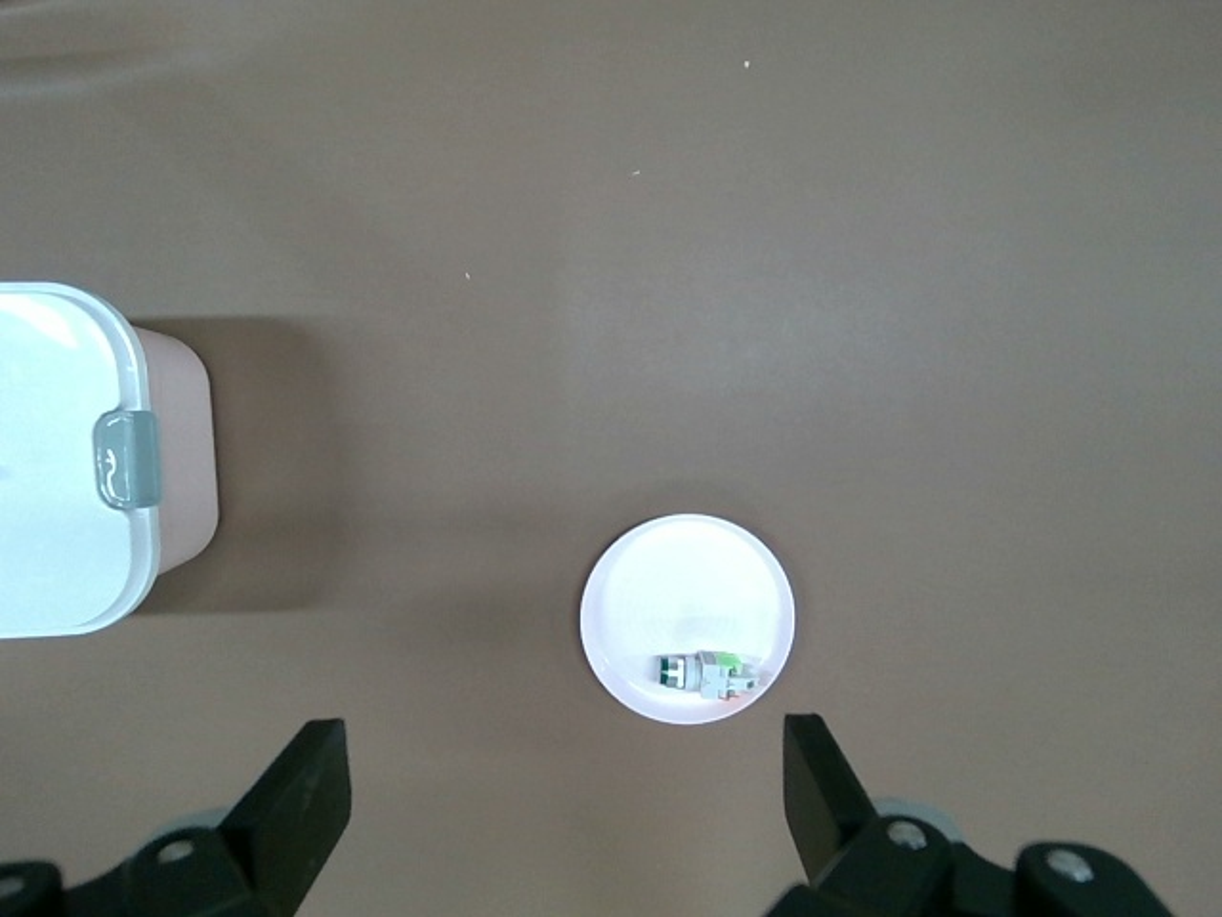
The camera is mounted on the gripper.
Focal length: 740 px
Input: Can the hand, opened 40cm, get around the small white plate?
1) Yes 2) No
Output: 1
